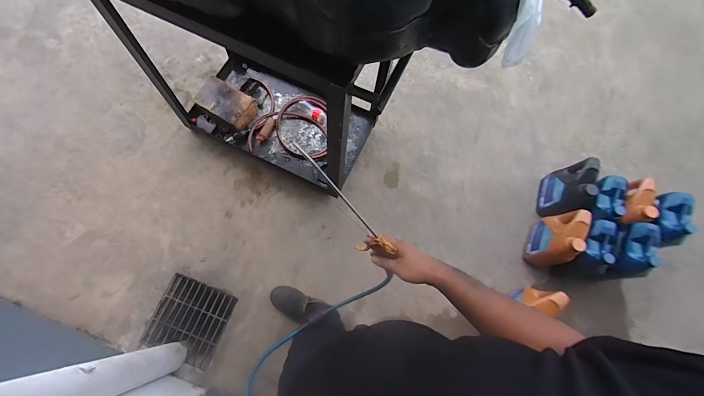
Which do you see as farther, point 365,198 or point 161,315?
point 365,198

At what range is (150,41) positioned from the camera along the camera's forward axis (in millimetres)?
1700

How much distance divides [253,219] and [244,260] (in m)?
0.19

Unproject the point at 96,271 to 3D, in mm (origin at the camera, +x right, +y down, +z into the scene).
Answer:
(-1152, 333, 1462)

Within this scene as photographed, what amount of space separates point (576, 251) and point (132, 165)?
2.05 metres

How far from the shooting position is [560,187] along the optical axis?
5.197 feet

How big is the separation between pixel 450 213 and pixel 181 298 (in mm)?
1307

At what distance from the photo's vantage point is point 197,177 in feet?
5.31

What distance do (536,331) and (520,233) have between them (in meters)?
1.35

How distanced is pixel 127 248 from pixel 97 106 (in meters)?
0.82

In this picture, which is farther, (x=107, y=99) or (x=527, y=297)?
(x=107, y=99)

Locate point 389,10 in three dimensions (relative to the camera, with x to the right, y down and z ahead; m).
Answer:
(0.074, -0.373, 0.684)

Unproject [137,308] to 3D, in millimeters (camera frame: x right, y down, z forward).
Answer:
(-975, 504, 1484)

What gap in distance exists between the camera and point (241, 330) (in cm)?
145.6

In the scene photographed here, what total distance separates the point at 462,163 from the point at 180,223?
1.44 metres

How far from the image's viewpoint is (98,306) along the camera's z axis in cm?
143.6

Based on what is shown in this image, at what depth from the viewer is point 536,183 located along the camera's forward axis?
1.77 metres

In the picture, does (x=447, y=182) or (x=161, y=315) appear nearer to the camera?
(x=161, y=315)

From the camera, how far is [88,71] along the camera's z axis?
5.731 ft

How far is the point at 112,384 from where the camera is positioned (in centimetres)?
89.0

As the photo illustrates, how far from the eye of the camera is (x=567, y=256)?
144.8 cm
